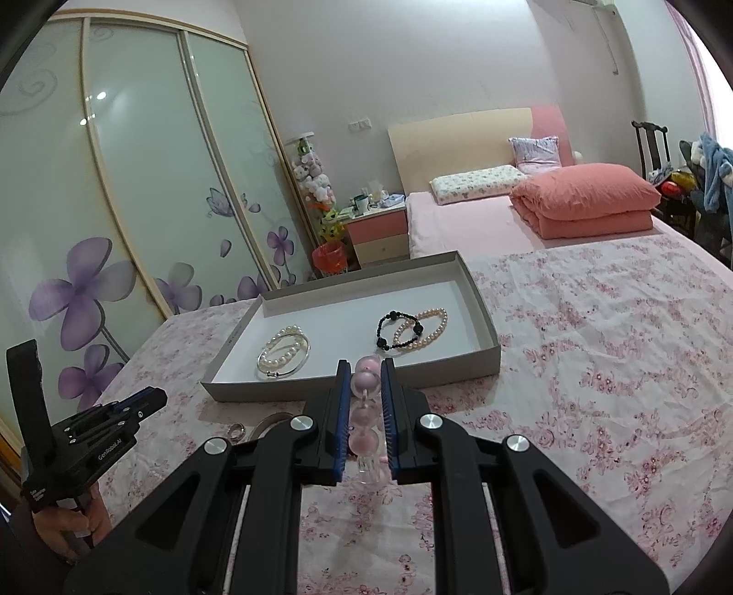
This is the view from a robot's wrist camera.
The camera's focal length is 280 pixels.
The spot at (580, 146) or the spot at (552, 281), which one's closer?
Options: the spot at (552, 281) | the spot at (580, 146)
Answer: the spot at (552, 281)
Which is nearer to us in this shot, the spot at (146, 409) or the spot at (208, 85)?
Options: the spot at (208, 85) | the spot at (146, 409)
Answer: the spot at (146, 409)
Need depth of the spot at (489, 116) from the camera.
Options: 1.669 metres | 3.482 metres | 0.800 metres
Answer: 1.669 metres
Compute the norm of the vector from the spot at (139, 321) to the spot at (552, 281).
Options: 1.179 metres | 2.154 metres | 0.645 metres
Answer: 1.179 metres
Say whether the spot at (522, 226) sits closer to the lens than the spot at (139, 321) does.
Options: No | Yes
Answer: No
